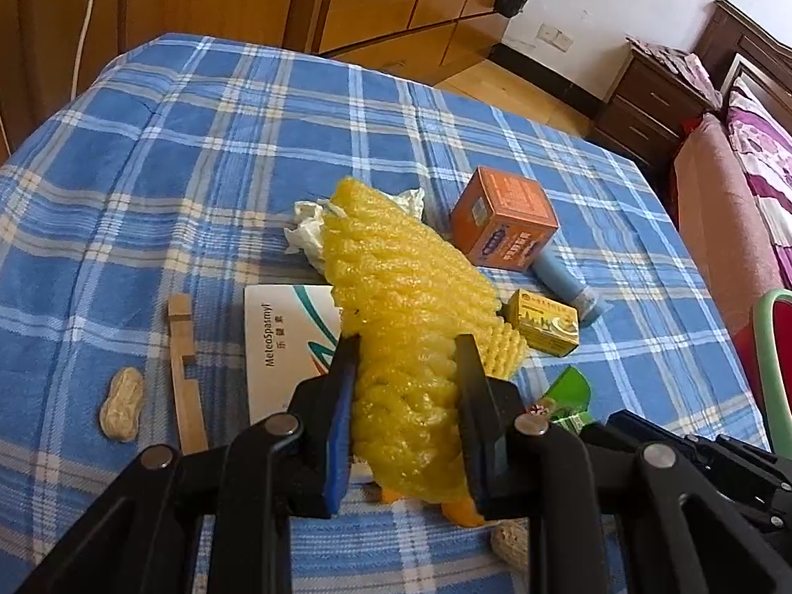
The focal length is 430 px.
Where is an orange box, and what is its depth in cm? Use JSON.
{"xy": [504, 217], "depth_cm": 23.3}
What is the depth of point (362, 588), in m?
0.121
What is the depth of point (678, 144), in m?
1.620
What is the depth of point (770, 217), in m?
0.871
